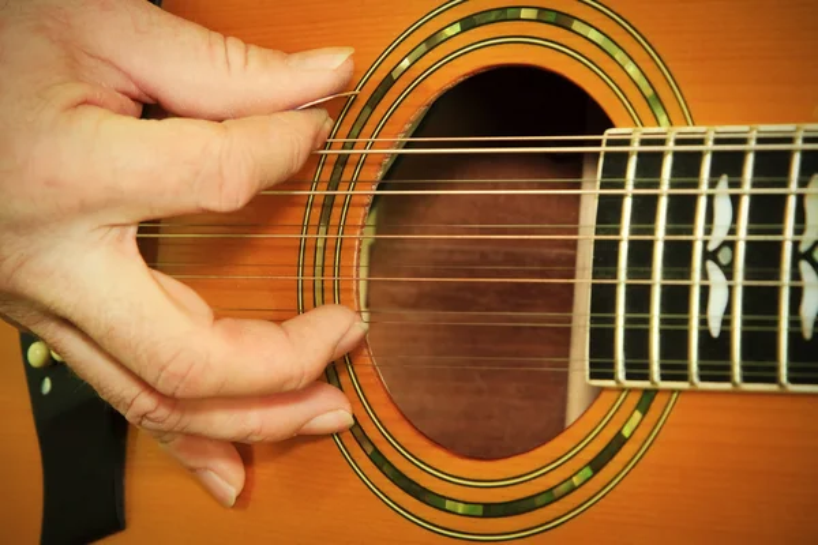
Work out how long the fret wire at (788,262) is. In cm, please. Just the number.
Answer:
6.2
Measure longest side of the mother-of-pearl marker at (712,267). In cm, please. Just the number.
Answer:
4.0
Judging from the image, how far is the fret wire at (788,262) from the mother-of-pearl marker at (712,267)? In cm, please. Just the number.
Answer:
1.8
